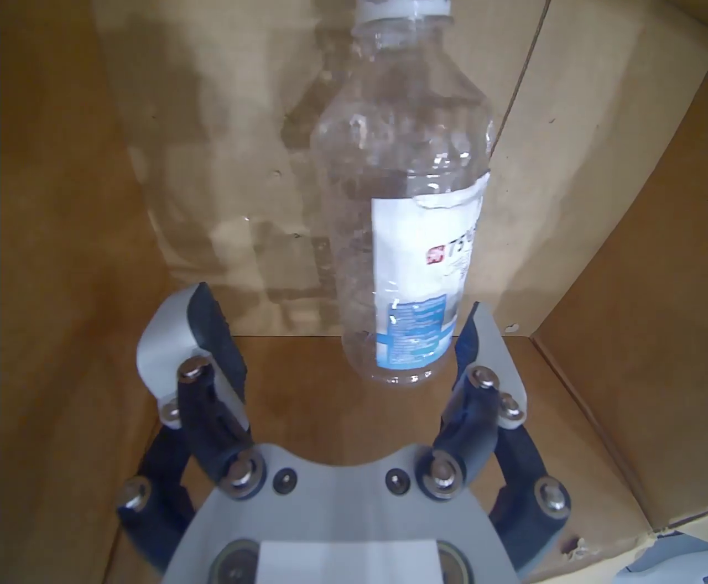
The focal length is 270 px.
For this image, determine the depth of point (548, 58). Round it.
Approximately 4 in
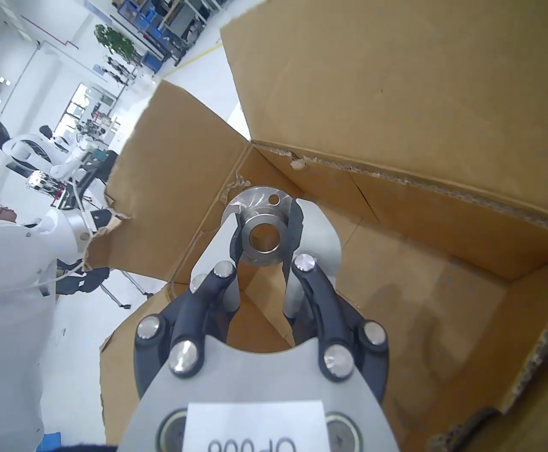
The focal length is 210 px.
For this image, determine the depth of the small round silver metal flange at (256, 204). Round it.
Approximately 5 in
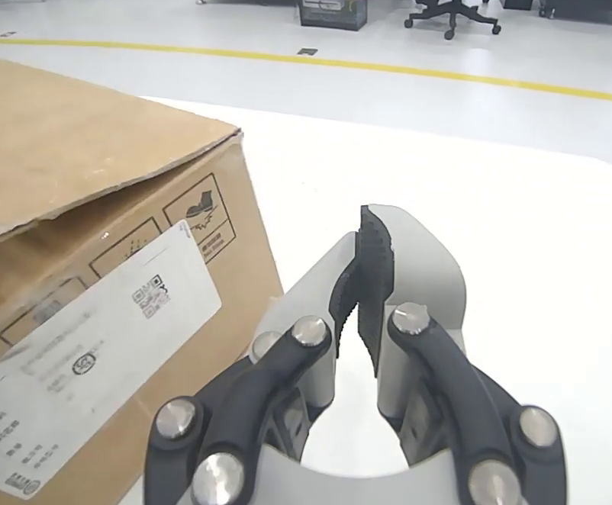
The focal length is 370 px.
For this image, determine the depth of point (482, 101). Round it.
Approximately 69 in
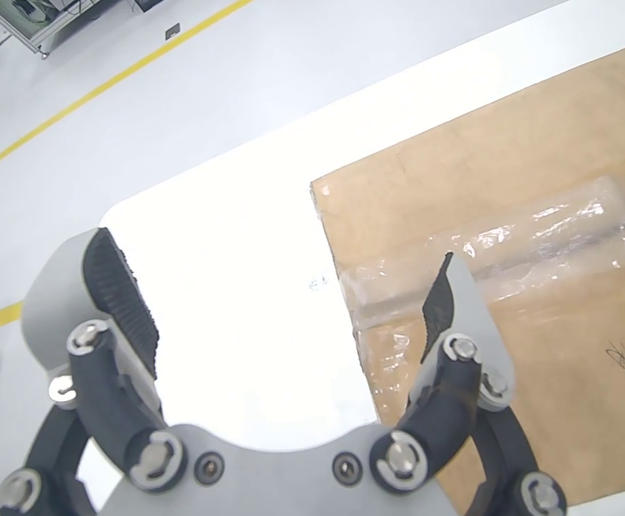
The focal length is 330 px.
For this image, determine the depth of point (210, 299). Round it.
Approximately 18 in
